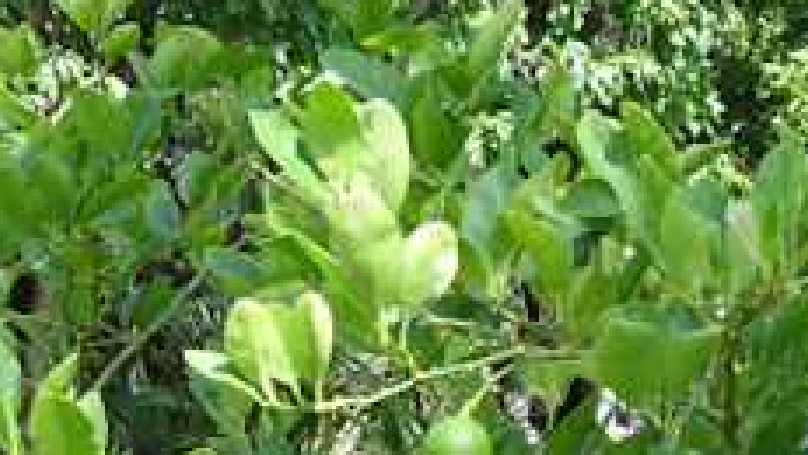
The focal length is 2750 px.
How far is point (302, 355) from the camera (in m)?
1.272
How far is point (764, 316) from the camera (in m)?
1.345
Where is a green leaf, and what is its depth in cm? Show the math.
Location: (369, 257)
Endpoints: (362, 187), (376, 334)
Span in pixels = sqrt((376 - 362)^2 + (334 - 187)^2) = 148 px
Physical span: about 6.8 cm
Depth = focal length * physical span / span in pixels = 2750 * 6.8 / 148 = 126.4 cm
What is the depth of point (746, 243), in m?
1.308
